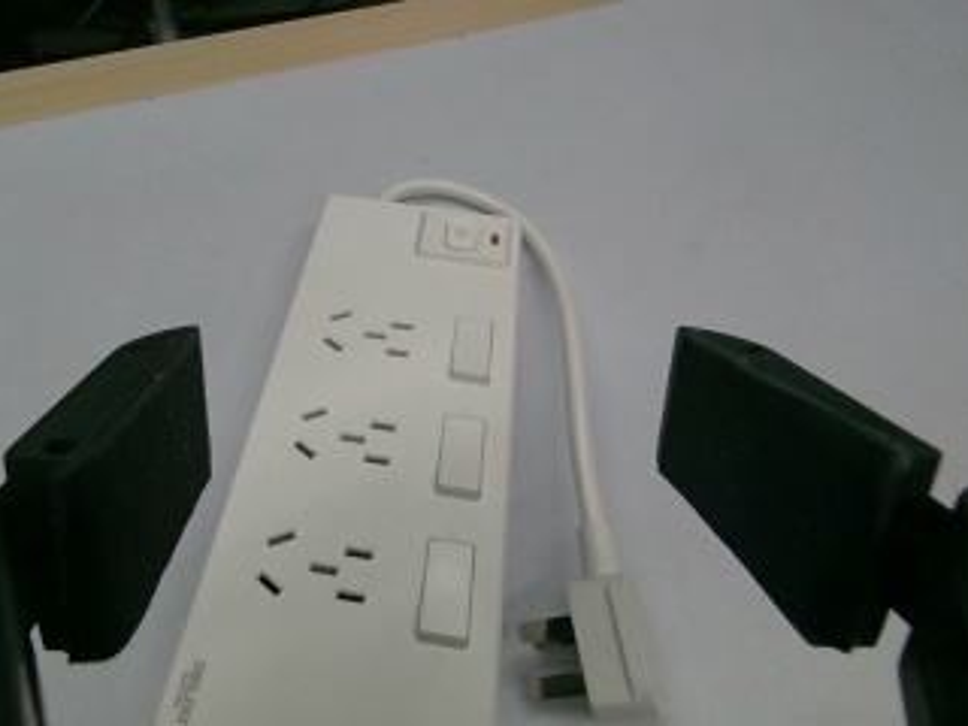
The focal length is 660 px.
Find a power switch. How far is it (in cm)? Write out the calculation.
Pixel: (449, 558)
Endpoints: (441, 642), (452, 543)
Size in pixels = sqrt((452 - 441)^2 + (642 - 543)^2) = 100 px
True size: about 2.8 cm
Distance from the camera = focal length * true size / size in pixels = 660 * 2.8 / 100 = 18.5 cm
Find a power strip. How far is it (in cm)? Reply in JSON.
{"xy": [343, 633], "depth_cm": 17.9}
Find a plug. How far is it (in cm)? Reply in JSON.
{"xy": [600, 627], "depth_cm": 17.3}
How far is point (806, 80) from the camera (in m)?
0.403
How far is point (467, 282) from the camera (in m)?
0.259
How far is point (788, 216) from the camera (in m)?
0.325
